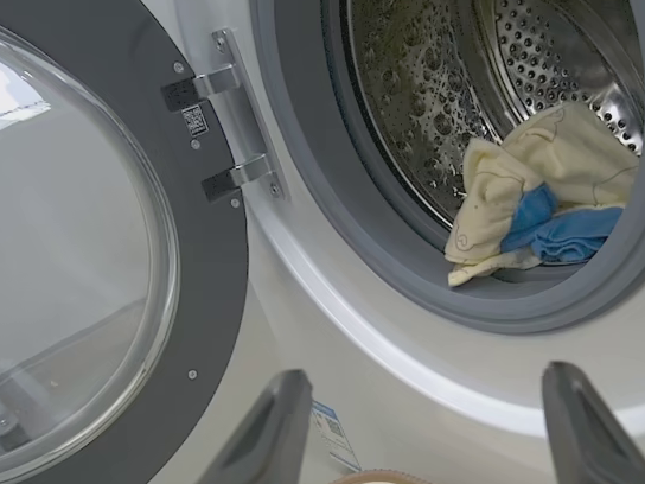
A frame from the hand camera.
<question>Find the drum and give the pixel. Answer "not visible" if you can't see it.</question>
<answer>(502, 2)</answer>
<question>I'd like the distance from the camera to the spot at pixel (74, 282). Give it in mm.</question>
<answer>479 mm</answer>
